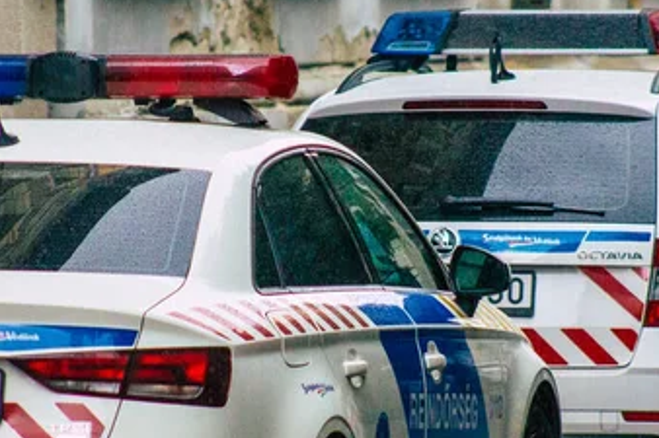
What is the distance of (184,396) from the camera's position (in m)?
12.4

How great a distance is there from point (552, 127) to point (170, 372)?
23.0 feet

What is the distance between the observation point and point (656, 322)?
1885 cm

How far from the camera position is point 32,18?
3069cm

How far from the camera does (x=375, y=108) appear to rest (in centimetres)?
1972

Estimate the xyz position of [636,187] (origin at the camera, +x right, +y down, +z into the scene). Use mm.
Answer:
(986, -100, 18914)

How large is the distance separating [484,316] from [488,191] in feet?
8.71

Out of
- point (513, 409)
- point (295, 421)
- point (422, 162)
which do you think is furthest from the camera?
point (422, 162)

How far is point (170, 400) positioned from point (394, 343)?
2.37 meters

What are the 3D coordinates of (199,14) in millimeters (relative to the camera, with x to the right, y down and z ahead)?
(-768, -1213, 34964)

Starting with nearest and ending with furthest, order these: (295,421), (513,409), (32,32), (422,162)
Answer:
(295,421) → (513,409) → (422,162) → (32,32)

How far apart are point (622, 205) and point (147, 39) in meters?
14.9

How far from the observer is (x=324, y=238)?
14658mm

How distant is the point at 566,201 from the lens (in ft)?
62.2

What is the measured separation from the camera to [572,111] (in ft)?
63.4

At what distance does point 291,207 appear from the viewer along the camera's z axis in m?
14.3

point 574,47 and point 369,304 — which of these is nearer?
point 369,304

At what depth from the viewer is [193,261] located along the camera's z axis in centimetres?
1312

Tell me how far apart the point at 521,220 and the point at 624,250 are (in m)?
0.40

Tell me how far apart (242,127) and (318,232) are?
0.57m

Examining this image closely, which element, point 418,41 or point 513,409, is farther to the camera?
point 418,41

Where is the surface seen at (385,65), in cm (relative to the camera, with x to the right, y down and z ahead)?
(20, -56, 2152)

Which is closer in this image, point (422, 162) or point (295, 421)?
point (295, 421)
